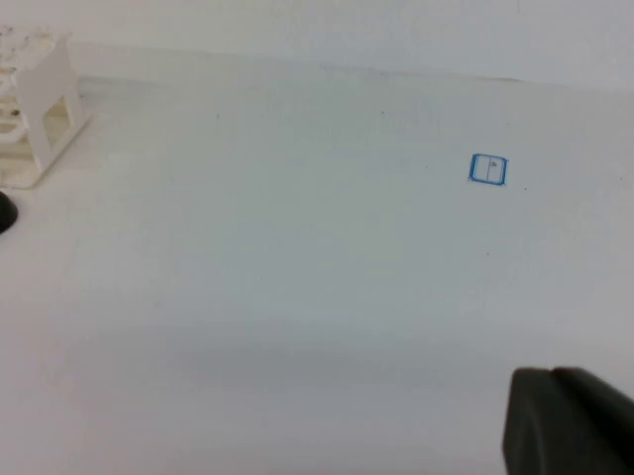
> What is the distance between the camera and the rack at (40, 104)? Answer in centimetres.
About 39.5 cm.
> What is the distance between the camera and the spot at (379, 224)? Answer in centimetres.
About 39.1 cm.
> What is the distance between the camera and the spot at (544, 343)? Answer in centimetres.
About 32.2 cm.
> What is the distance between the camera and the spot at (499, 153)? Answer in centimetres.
About 46.8 cm.
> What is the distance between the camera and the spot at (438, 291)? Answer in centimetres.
About 34.6 cm.
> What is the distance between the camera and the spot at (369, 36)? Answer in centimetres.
About 56.2 cm.
